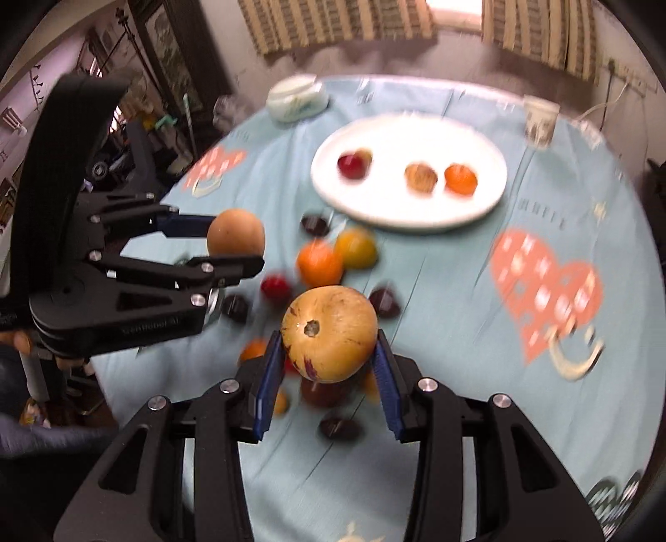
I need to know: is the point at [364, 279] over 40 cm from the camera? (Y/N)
N
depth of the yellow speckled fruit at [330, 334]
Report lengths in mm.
98 mm
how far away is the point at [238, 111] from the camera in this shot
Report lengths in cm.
98.1 cm
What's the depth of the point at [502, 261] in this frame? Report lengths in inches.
8.5 in
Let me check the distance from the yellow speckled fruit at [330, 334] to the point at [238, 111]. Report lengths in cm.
125.7 cm
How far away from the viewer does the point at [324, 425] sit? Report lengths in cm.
16.6 cm
